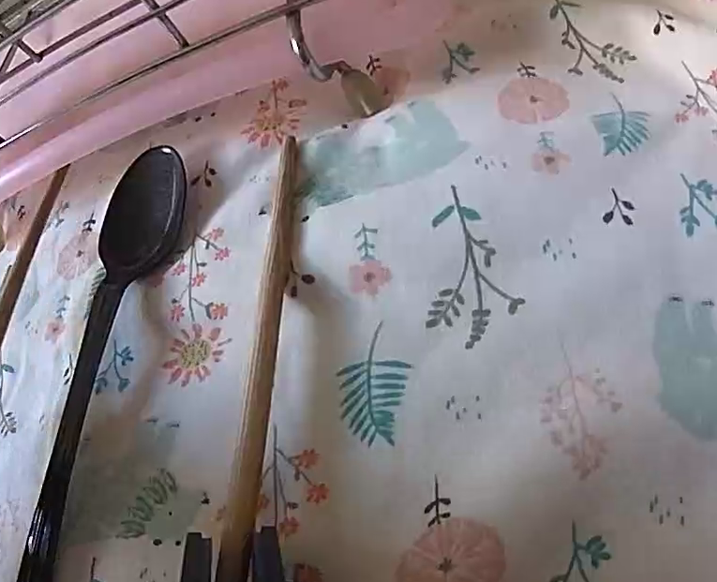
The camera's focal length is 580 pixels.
The camera sees pixel [260, 207] at a depth of 7.3 inches.
Between pixel [27, 200] and pixel [470, 383], the object deeper in the scene is pixel [27, 200].
The depth of pixel [22, 115] is 8.2 inches.
The camera sees pixel [132, 217] at a depth of 7.5 inches.
